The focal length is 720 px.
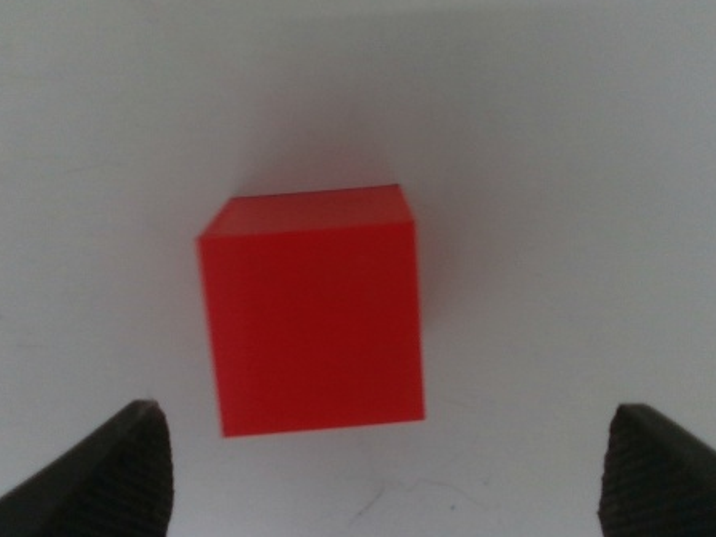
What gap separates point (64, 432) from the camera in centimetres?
22.5

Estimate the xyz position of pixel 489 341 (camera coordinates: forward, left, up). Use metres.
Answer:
(0.224, -0.041, -0.022)

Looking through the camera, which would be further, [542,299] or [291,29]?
[542,299]

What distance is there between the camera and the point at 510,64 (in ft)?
0.657

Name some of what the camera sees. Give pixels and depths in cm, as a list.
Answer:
- red cube (312,312): 16.1 cm

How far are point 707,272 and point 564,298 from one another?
4.3cm

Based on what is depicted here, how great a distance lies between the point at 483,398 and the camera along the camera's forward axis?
0.230m

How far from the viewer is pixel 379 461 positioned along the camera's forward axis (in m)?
0.235

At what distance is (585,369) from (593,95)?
0.084m

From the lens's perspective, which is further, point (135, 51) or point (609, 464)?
point (135, 51)

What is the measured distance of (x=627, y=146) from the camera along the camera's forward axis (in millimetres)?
208

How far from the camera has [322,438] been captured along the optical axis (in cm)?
23.1

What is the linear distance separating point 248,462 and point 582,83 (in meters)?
0.152

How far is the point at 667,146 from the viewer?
0.208 metres

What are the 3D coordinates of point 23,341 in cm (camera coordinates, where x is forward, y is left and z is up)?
(21.5, 10.0, -2.2)

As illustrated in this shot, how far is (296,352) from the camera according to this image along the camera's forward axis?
163 millimetres

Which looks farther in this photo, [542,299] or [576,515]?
[576,515]

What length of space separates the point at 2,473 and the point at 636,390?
200mm
